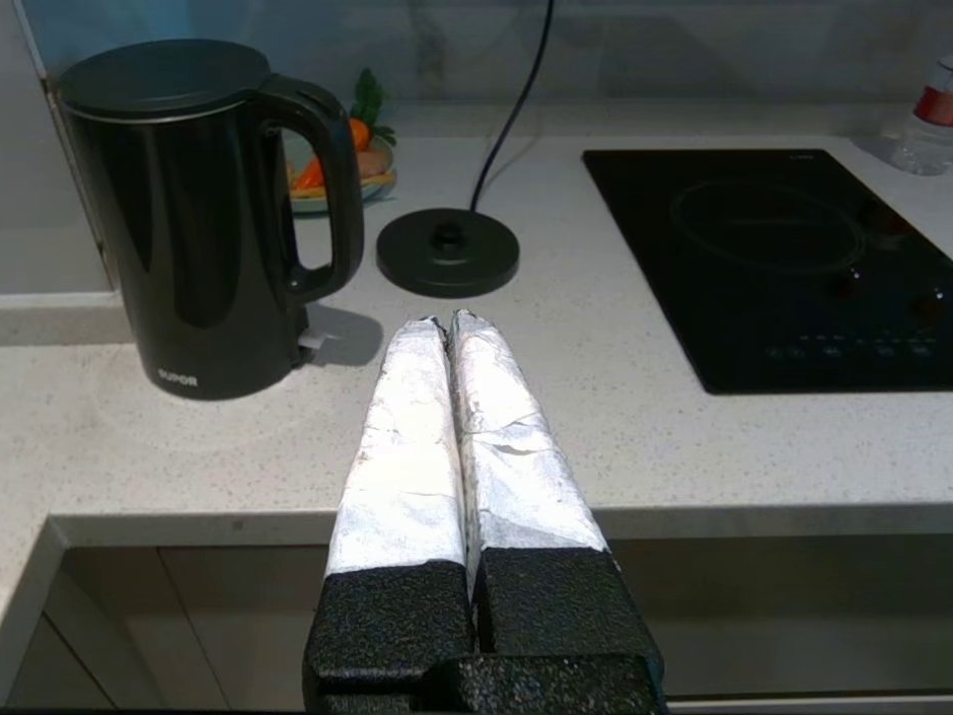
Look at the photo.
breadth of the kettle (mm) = 180
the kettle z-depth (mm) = 370
